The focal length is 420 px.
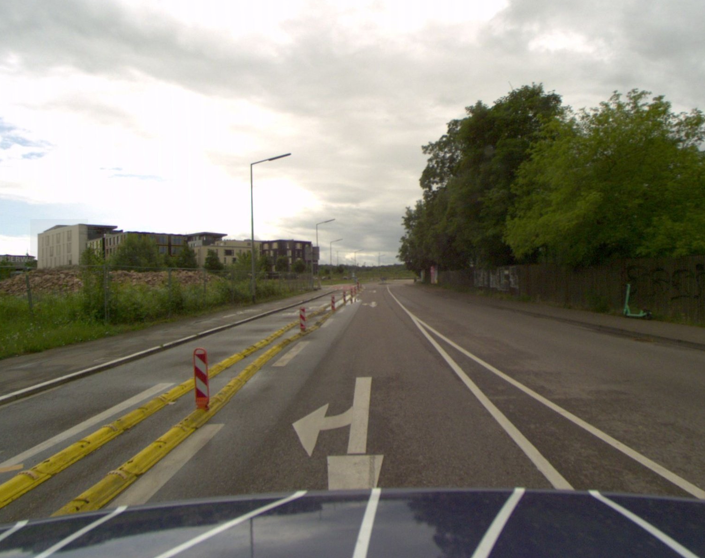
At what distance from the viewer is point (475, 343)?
10298 mm

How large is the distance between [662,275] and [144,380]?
14803 mm

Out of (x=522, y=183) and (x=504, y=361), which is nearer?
(x=504, y=361)

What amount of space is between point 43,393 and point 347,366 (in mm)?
4789

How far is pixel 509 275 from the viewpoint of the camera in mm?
25439

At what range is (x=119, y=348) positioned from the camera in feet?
35.0

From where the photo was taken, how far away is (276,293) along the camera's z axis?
31.8m

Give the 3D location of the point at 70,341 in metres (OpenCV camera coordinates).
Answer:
(-6.81, 1.50, 10.78)

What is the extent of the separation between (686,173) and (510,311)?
334 inches

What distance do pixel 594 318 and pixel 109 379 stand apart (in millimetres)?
14770

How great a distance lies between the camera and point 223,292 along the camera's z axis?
2243 centimetres

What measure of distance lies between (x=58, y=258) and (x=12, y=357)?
68.6m

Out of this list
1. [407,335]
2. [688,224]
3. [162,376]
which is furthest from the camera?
[688,224]

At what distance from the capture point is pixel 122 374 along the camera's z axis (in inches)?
321

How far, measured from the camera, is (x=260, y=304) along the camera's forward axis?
1038 inches

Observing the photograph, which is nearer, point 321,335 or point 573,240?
point 321,335

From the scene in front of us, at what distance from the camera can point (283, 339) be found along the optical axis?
12045 mm

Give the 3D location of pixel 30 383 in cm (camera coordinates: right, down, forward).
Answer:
(-524, 172, 732)

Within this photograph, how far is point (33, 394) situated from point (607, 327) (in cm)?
1391

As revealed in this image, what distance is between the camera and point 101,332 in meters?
12.2

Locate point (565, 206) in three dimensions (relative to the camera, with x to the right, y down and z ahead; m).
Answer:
(7.83, -2.63, 14.96)

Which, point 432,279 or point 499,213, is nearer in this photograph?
point 499,213

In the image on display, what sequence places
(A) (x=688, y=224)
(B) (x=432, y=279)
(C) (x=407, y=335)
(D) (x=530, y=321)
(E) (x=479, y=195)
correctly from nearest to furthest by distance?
(C) (x=407, y=335), (A) (x=688, y=224), (D) (x=530, y=321), (E) (x=479, y=195), (B) (x=432, y=279)
